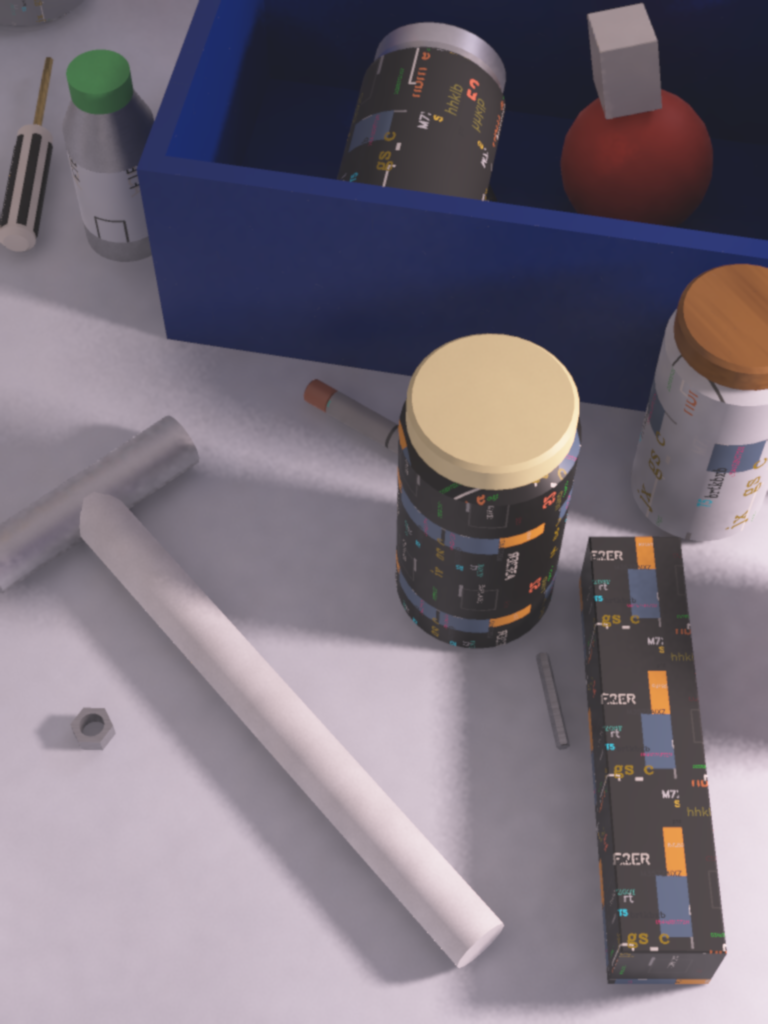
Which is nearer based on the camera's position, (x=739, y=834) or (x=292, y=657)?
(x=739, y=834)

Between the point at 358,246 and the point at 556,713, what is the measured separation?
8.90 inches

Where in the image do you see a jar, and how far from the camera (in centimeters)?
(484, 488), 60.1 centimeters

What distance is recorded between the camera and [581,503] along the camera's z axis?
75.3 centimetres

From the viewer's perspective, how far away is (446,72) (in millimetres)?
761

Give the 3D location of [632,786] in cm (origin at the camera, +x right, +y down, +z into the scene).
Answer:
(9.9, 10.9, 63.2)

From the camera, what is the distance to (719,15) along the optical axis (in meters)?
0.808

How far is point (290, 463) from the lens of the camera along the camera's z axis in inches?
30.12

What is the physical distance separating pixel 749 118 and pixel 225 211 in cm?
31.4

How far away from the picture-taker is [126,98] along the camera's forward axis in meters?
0.755

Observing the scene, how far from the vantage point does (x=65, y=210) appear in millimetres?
851

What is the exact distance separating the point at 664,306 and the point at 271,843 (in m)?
0.292

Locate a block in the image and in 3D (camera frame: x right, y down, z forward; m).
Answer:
(625, 61), at (0.114, -0.214, 0.756)

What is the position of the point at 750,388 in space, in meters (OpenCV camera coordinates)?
(0.147, -0.050, 0.640)

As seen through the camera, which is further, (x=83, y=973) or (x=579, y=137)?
(x=579, y=137)

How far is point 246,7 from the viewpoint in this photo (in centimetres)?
81.7

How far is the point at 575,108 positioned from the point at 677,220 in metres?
0.113

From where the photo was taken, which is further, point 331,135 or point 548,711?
point 331,135

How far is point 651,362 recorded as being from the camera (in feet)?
2.458
